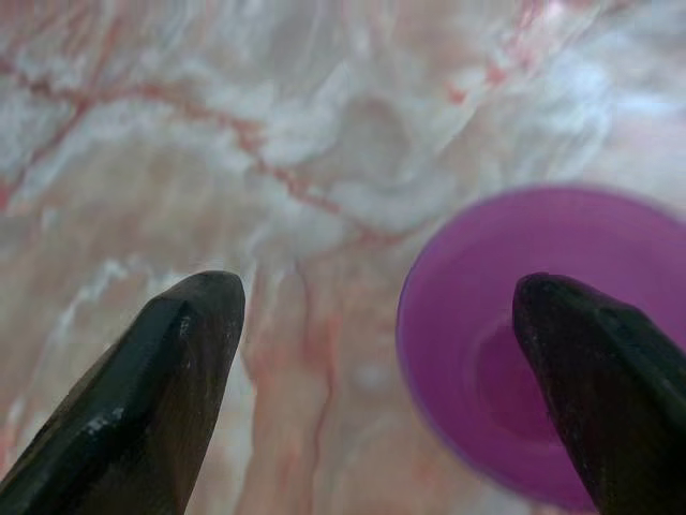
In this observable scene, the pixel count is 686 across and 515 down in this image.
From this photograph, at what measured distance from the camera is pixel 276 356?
0.216 m

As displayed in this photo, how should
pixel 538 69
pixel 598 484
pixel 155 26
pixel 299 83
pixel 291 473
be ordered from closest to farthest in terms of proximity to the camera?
1. pixel 598 484
2. pixel 291 473
3. pixel 538 69
4. pixel 299 83
5. pixel 155 26

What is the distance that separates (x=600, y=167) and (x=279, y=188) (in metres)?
0.169

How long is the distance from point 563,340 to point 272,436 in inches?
6.12

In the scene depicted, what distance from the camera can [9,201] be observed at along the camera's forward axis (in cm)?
36.8

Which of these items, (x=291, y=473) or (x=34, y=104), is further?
(x=34, y=104)

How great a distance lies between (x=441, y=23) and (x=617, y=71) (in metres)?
0.108

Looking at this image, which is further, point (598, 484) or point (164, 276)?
point (164, 276)

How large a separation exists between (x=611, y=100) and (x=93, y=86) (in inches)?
16.31

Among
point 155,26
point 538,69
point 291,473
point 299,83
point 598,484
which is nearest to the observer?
point 598,484

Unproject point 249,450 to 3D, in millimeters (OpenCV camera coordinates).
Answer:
(-46, 89, 202)

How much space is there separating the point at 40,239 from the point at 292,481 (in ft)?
0.901

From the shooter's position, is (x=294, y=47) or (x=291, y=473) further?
(x=294, y=47)

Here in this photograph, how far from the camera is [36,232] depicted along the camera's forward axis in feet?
1.099

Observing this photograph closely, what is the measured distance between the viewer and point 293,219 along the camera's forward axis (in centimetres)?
24.8

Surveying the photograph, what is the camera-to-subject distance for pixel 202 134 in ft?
1.016

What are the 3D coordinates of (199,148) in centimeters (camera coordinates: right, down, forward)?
(-10.4, -7.6, 30.4)

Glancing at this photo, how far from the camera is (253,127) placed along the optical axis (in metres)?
0.293

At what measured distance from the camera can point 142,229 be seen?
29.1 cm

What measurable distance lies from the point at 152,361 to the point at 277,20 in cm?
33.7

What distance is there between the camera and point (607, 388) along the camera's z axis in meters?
0.068

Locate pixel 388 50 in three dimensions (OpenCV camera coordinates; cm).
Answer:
(2.6, -13.2, 27.7)

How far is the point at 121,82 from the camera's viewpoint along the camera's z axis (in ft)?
1.252
